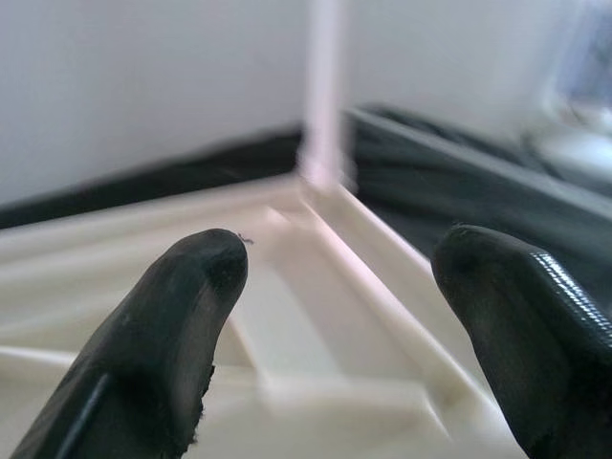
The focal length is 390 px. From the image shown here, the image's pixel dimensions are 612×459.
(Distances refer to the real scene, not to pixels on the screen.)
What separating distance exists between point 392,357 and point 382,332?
0.02 metres

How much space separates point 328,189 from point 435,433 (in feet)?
0.85

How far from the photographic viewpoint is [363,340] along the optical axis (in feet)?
0.91

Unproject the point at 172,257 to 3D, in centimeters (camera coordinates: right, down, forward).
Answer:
(-2.6, 0.6, 7.5)

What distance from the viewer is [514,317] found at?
6.9cm

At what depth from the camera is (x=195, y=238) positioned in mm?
86

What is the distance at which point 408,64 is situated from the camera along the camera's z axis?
0.78 metres

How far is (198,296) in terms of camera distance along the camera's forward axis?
2.75 inches

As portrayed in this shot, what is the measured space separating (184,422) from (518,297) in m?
0.06

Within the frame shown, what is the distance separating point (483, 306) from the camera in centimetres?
7.8

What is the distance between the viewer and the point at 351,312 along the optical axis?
0.30 metres

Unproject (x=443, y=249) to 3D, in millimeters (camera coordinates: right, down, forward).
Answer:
(32, 5, 93)

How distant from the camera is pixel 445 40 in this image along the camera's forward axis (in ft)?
2.66

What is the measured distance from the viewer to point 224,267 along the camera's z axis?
0.08 meters

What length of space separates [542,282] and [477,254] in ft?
0.05

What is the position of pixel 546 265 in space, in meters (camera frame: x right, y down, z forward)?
(0.043, 0.007, 0.069)
